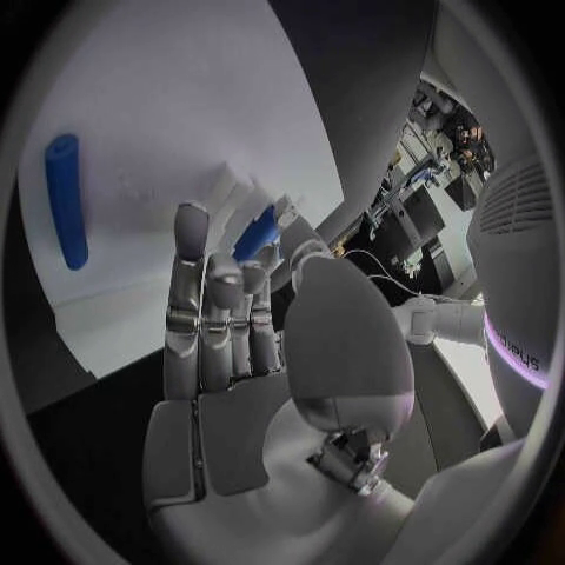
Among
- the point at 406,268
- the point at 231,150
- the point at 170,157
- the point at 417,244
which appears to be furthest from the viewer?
the point at 406,268

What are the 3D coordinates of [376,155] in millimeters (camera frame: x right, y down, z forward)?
(175, -181, 218)

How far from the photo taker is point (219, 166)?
0.087 meters

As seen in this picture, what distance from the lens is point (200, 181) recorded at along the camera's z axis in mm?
87

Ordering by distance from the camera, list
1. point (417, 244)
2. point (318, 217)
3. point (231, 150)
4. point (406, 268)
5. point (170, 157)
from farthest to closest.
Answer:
point (406, 268) → point (417, 244) → point (318, 217) → point (231, 150) → point (170, 157)

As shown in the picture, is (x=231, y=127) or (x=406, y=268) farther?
(x=406, y=268)

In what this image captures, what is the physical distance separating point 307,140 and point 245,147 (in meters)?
0.059

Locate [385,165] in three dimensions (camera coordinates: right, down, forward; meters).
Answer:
(0.253, -0.221, 0.286)

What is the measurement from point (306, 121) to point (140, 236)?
0.136 meters

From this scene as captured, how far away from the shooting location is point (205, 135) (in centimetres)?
6.6

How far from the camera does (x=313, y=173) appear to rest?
160mm

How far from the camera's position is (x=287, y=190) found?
0.512 ft

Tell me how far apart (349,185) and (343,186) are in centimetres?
2.3

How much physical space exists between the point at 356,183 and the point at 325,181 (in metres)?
0.135

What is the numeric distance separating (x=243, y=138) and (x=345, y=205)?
1.120 feet

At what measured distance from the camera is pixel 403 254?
99.7 centimetres

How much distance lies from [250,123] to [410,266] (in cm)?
235.6

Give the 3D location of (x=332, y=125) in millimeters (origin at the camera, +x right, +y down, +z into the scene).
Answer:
(50, -115, 114)

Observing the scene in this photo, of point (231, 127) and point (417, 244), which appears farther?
point (417, 244)

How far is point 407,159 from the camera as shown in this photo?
1.691 m

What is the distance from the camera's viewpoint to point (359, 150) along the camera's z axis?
0.176m

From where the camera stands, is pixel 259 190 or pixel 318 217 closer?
pixel 259 190

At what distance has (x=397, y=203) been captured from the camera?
0.877 meters
